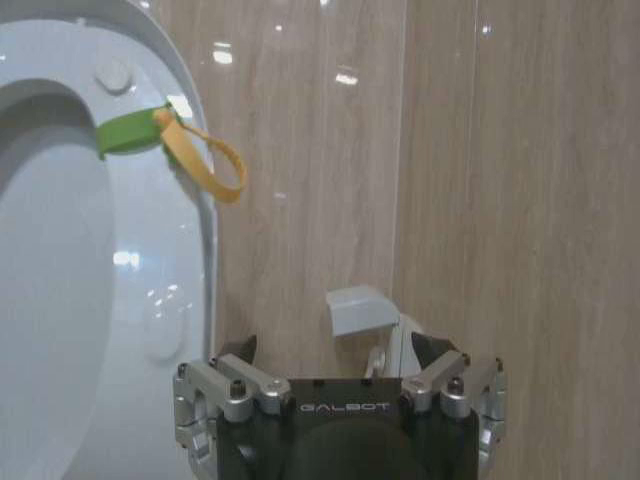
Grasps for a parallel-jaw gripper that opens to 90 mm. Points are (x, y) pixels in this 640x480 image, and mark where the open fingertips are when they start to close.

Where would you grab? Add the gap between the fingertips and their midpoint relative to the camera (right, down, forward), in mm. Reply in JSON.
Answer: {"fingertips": [[166, 167], [197, 117]], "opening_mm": 47, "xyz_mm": [-132, -75, 302]}

